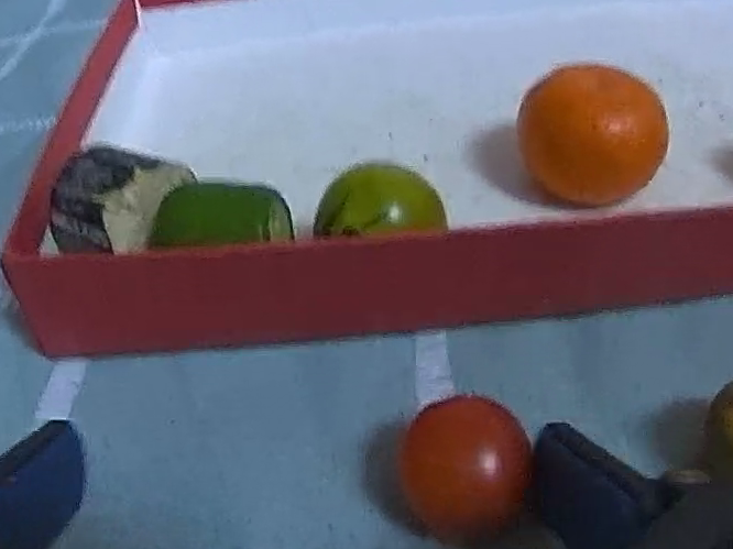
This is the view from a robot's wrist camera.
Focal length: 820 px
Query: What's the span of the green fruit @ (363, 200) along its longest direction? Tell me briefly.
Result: 1.1 inches.
